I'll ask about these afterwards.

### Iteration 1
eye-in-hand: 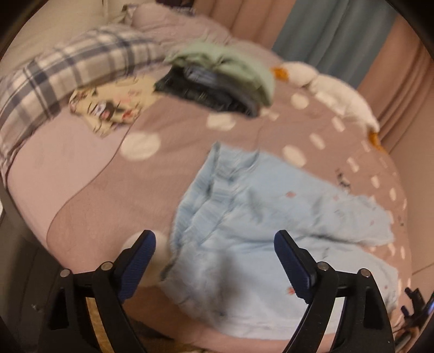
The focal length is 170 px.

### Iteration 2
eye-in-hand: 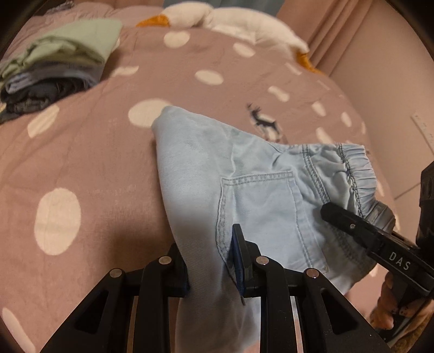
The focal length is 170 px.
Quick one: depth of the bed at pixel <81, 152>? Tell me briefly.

Maybe 15.2 centimeters.

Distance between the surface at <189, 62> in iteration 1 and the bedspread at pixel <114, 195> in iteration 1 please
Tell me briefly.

~31.6 centimeters

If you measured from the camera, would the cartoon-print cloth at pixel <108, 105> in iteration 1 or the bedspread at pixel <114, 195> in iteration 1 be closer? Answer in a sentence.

The bedspread sits closer.

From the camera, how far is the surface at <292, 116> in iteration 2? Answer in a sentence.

I'd say 34.5 centimeters.

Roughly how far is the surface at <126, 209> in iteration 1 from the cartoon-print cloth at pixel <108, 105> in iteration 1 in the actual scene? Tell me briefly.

About 23.9 centimeters apart.

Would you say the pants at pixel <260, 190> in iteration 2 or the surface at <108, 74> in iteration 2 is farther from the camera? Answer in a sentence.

The more distant is the surface at <108, 74> in iteration 2.

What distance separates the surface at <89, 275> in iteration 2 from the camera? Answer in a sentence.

It's about 10.0 centimeters away.

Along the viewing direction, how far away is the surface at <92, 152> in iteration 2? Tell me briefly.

About 15.7 centimeters.

